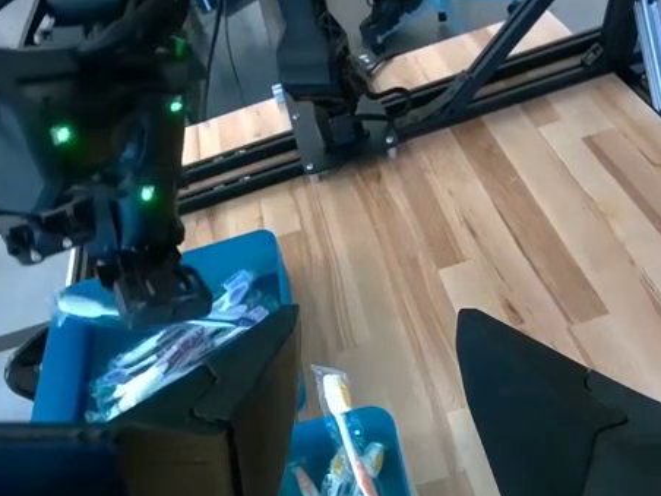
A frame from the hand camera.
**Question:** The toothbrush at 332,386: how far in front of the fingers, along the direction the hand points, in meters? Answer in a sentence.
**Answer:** Projected onto the approach axis, the distance from the fingertips to the toothbrush at 332,386 comes to 0.214 m.

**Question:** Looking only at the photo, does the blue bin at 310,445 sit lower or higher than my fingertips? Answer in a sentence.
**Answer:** In the photo, the blue bin at 310,445 appears lower than the fingertips.

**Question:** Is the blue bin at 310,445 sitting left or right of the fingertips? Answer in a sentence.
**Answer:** Measured against the claw, the blue bin at 310,445 lies left.

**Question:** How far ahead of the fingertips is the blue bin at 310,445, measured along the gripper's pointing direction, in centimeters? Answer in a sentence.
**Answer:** The approach-axis offset between the TCP and the blue bin at 310,445 is 22.5 cm.

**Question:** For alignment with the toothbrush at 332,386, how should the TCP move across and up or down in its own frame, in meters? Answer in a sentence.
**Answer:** It's 0.015 m to the left and 0.167 m down in the gripper's frame.

